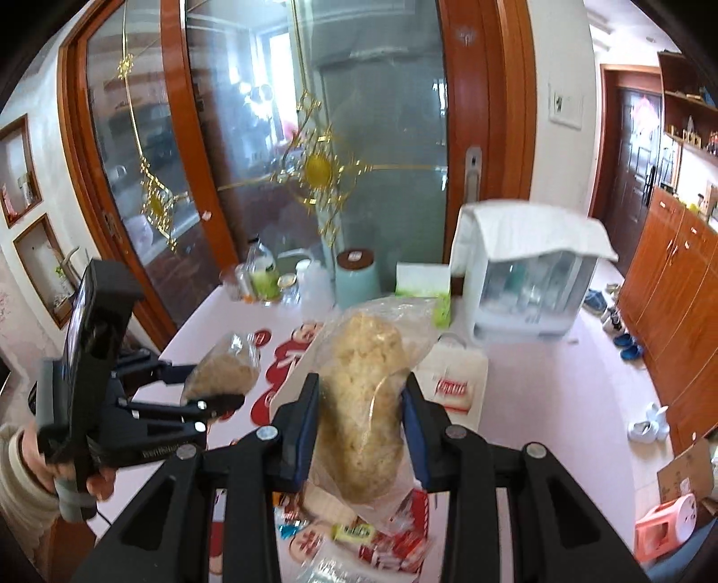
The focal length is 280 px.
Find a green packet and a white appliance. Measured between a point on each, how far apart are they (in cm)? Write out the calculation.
Green packet: at (417, 280), depth ≈ 59.5 cm
White appliance: at (534, 245), depth ≈ 36.3 cm
Difference in the image plane ≈ 15.3 cm
Depth difference = 59.5 - 36.3 = 23.2 cm
Distance = √(difference in the image plane² + depth difference²) = √(15.3² + 23.2²) = 27.8 cm
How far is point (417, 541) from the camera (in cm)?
26.2
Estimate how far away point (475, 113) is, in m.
0.397
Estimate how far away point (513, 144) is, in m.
0.403
